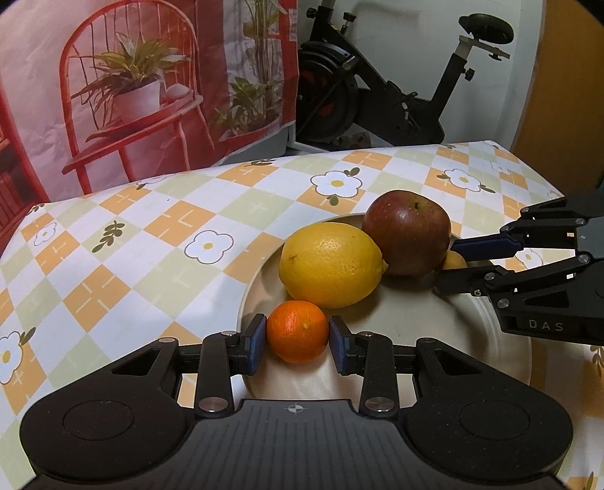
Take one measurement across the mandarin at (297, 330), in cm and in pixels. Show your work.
Actual span ≈ 3.5 cm
Edges: (297, 300), (297, 364)
Span in the image = 364 - 300 = 64 px
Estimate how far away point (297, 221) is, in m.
0.259
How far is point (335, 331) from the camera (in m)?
0.130
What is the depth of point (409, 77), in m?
1.070
